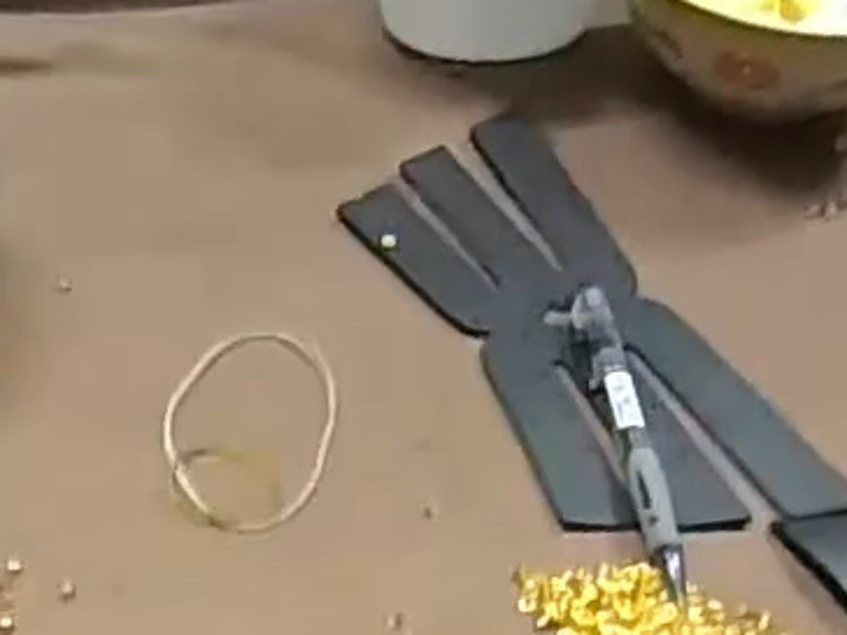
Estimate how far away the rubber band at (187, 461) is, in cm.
47.8
